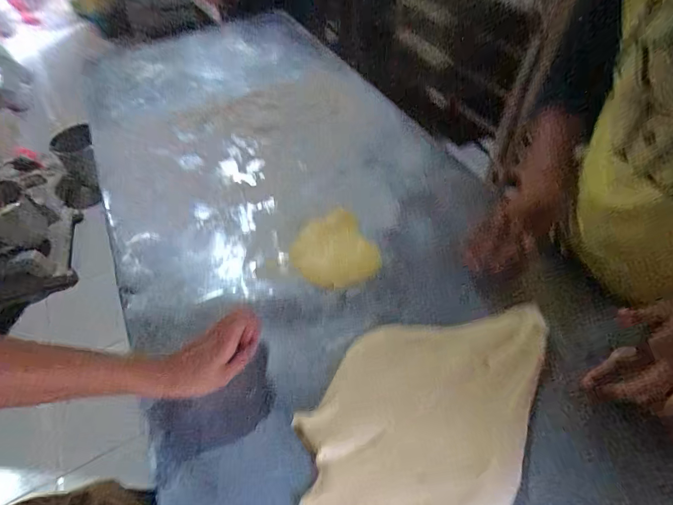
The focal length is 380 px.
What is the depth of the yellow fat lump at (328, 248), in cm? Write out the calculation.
Edges: (309, 221), (356, 284)
True span ≈ 12.4 cm
Span in pixels = √((356 − 309)² + (284 − 221)²) = 79 px
Distance = focal length × true span / span in pixels = 380 × 12.4 / 79 = 59.6 cm
